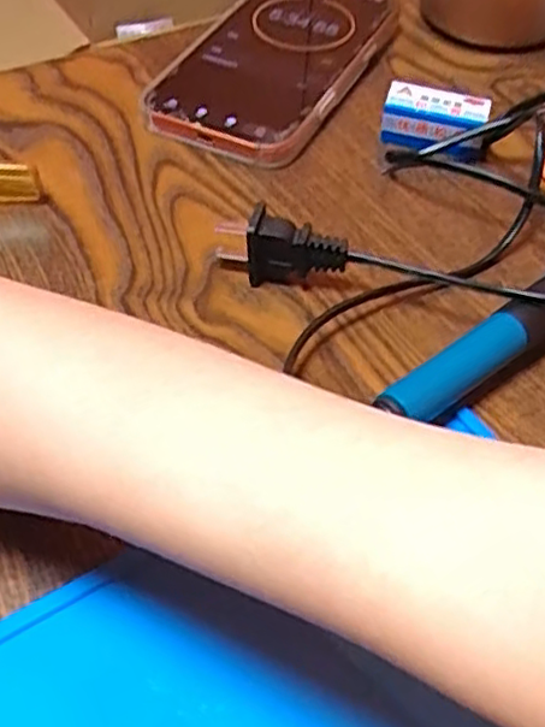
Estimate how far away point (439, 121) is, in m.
0.360
